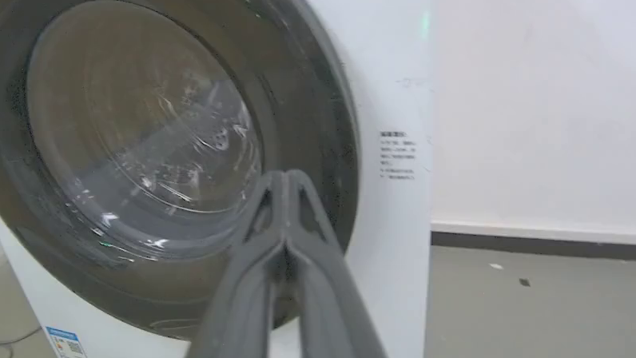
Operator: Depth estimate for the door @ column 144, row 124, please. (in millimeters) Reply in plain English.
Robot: In camera coordinates, the door @ column 144, row 124 has a depth of 446 millimetres.
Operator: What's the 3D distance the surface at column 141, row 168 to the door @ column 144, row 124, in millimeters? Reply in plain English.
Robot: The surface at column 141, row 168 and the door @ column 144, row 124 are 64 millimetres apart.
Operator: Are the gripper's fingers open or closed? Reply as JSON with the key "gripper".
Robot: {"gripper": "closed"}
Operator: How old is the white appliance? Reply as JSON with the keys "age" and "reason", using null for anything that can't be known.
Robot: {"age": null, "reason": "The photo doesn't show how old the appliance is."}
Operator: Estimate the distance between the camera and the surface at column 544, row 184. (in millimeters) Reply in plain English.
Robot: The surface at column 544, row 184 lies at roughly 861 millimetres from the camera.
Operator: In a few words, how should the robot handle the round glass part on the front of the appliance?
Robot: Pull gently at its rim, without striking the glass.
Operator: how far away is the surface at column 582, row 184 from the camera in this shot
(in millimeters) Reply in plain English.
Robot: The surface at column 582, row 184 sits 844 millimetres from the camera.
